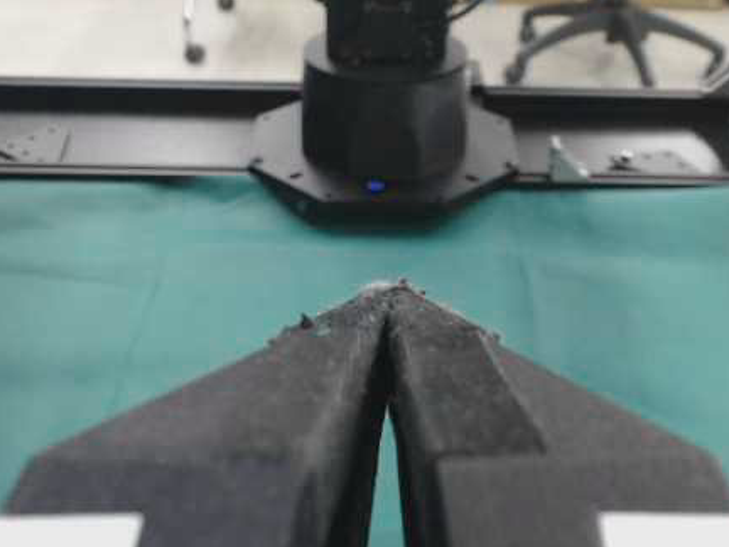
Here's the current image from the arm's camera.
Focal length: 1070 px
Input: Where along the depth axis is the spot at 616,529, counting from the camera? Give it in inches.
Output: 2.3
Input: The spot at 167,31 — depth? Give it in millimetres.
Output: 2886
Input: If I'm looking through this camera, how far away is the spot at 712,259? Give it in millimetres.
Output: 660
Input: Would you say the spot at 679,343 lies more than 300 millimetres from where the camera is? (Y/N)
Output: Y
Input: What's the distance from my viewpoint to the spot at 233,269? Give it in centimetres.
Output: 63.6
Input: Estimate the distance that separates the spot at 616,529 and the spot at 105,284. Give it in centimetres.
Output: 58.4
